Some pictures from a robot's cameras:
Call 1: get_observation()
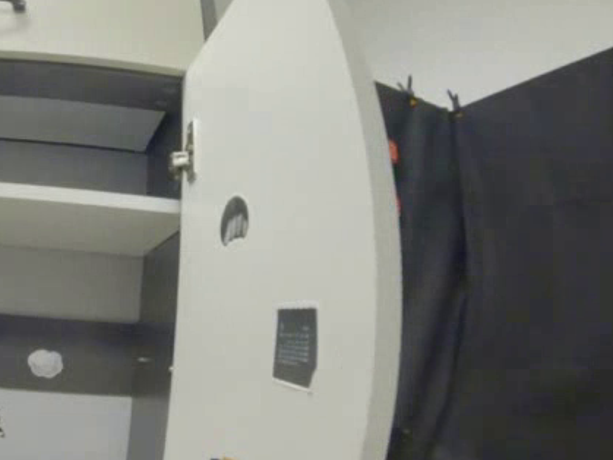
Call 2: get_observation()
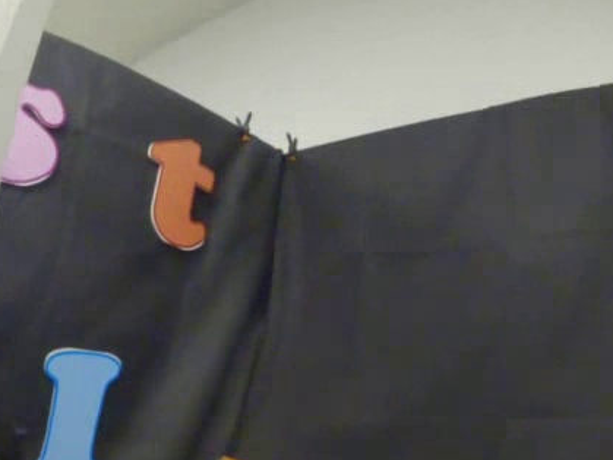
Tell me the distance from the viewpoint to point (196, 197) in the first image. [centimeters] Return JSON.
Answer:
{"answer_cm": 41.1}
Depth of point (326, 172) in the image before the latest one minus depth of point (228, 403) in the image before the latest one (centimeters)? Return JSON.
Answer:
{"answer_cm": -5.9}
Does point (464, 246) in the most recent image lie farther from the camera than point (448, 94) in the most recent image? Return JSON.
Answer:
{"answer": false}
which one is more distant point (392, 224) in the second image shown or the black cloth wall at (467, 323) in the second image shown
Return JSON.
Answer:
{"answer": "point (392, 224) in the second image shown"}
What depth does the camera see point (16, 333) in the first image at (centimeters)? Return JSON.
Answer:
{"answer_cm": 54.2}
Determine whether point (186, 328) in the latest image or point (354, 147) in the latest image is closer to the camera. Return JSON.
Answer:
{"answer": "point (186, 328) in the latest image"}
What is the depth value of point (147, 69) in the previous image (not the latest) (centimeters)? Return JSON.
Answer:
{"answer_cm": 45.4}
